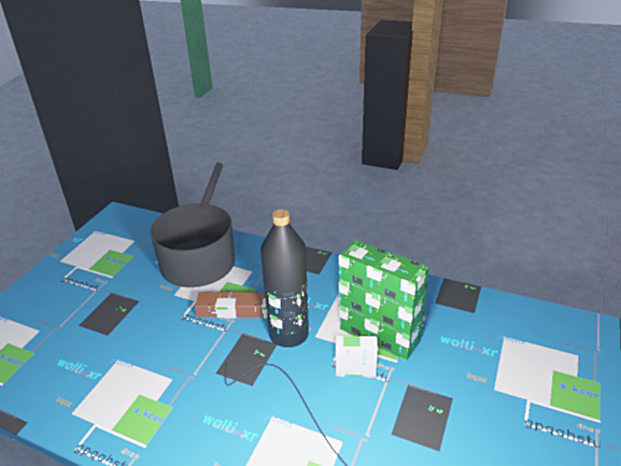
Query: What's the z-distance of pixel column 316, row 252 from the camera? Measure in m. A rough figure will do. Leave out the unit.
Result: 1.45
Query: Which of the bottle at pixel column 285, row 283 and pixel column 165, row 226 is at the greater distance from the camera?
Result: pixel column 165, row 226
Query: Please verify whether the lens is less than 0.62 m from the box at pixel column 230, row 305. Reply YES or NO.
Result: NO
